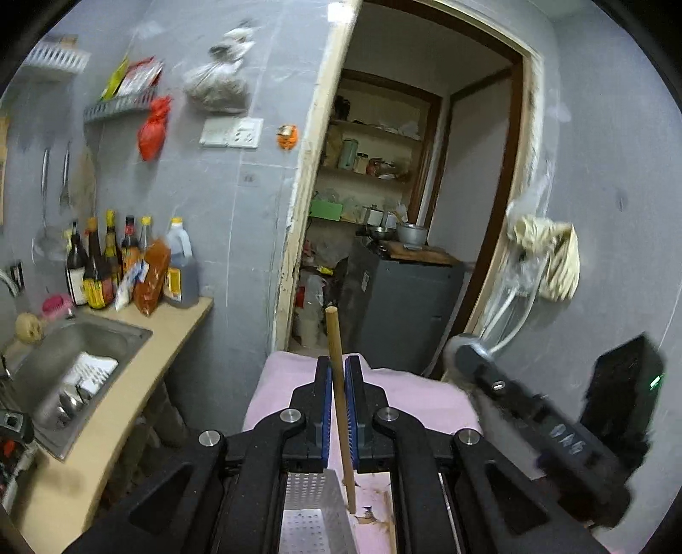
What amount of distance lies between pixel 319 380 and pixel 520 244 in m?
0.851

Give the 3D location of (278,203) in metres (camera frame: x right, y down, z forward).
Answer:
(-0.159, -0.254, 0.667)

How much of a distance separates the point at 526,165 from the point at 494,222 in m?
0.260

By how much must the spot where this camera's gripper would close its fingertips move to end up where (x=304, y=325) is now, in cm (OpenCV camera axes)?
(-22.2, 15.8, 166.1)

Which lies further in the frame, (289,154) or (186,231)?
(186,231)

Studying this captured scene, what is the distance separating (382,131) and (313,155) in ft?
4.522

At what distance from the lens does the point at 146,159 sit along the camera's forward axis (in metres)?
0.515

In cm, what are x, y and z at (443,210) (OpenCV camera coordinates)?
(70.8, -57.3, 157.1)

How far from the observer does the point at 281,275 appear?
758mm

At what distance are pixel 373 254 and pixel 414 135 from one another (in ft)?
3.916

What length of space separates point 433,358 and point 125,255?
1.494 metres

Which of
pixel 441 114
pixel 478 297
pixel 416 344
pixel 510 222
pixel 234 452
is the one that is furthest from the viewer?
pixel 441 114

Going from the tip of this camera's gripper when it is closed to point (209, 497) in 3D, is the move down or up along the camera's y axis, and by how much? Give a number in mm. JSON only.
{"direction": "down", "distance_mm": 17}

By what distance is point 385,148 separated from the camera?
5.899 ft

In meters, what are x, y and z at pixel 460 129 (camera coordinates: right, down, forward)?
(0.813, -1.105, 1.326)

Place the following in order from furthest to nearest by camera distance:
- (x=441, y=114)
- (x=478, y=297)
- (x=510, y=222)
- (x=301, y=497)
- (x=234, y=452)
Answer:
(x=441, y=114), (x=478, y=297), (x=510, y=222), (x=301, y=497), (x=234, y=452)

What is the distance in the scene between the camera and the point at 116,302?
1.835ft

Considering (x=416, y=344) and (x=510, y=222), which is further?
(x=416, y=344)

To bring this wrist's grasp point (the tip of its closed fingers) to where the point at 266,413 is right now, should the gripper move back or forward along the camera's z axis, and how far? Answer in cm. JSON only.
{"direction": "forward", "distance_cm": 29.4}

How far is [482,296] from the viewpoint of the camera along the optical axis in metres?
0.865

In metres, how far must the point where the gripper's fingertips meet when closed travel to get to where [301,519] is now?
0.308

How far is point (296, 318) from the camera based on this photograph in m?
1.752

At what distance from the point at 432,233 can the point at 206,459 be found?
6.130 ft

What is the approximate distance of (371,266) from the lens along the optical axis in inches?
47.67

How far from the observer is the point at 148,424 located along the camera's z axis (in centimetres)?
62.6

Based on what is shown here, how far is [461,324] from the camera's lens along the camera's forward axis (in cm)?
97.0

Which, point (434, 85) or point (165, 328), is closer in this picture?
point (165, 328)
